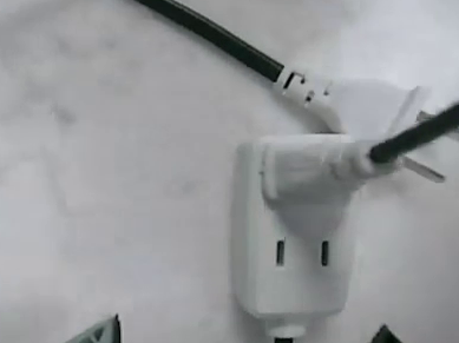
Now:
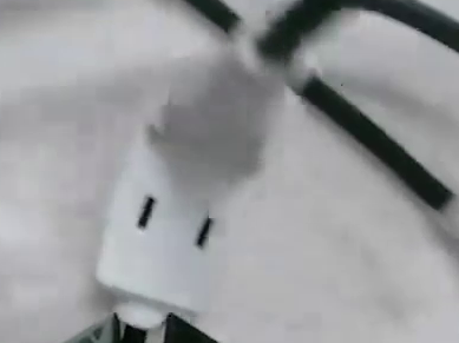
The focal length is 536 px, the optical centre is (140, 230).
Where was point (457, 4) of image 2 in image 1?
out of view
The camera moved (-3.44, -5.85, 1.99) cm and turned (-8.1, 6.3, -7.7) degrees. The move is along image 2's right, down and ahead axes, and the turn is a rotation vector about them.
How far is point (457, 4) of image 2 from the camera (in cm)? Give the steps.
Same point in image 1: out of view, so can't triangulate
Depth ≈ 10.4 cm
